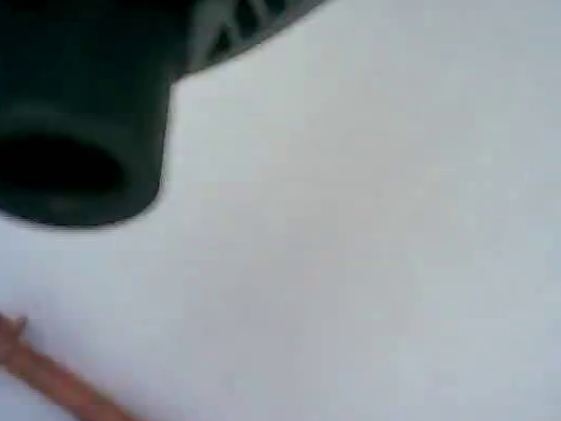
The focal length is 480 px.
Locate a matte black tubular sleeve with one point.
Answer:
(67, 119)

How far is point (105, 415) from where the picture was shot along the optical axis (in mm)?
267

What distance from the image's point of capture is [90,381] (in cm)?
27.7

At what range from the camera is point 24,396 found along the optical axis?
0.272 metres

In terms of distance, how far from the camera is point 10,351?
27.6 cm

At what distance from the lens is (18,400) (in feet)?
0.892

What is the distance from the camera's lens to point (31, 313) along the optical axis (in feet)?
0.936

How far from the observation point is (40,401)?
27.2 cm
